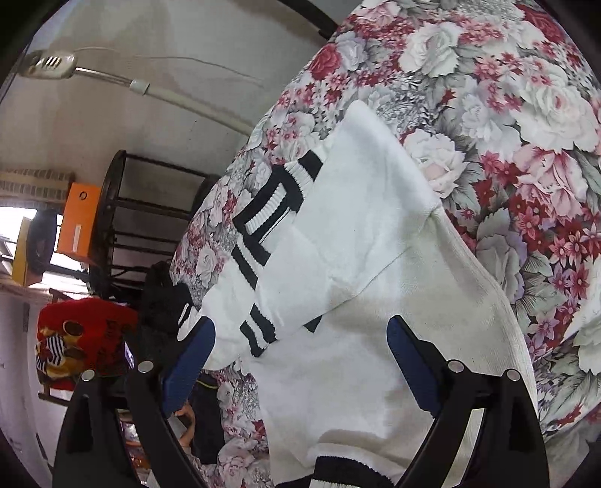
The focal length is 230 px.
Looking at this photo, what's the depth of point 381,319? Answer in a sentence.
I'd say 188 millimeters.
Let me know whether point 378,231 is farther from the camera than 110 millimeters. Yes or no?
yes
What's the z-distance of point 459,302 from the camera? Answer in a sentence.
I'd say 136 millimeters.
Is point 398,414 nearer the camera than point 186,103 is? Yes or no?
yes
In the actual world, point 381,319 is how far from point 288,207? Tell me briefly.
Straight line: 192 millimeters.
